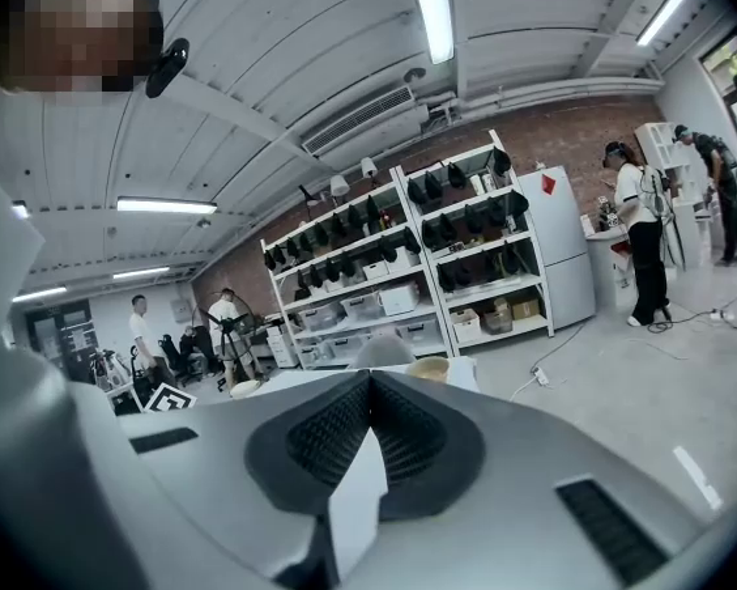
how far away is the surface at [522, 267] from the surface at [339, 264]
I need it in m. 2.09 meters
Where in the image do you see a bowl, and how far from the camera (in m)? (Use NOT_FOUND if it's out of view.) [427, 369], 0.50 meters
Distance from the surface at [548, 204] to the surface at [393, 347] in m? 1.86 meters
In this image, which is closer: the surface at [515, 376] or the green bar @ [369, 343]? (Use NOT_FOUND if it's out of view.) NOT_FOUND
